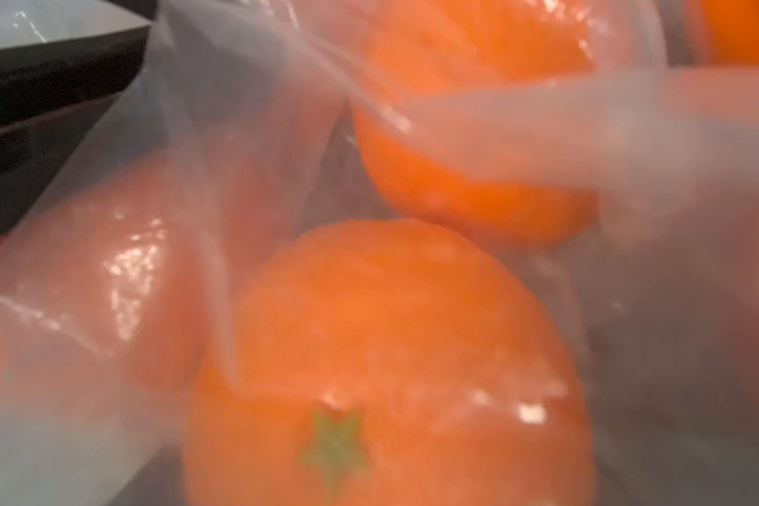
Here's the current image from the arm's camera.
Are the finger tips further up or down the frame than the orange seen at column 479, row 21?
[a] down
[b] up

[a]

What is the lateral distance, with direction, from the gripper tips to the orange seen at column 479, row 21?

right by 2cm

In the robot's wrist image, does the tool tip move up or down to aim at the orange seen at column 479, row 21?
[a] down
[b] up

[b]

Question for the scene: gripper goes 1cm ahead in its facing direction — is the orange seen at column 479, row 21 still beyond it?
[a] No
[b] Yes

[b]

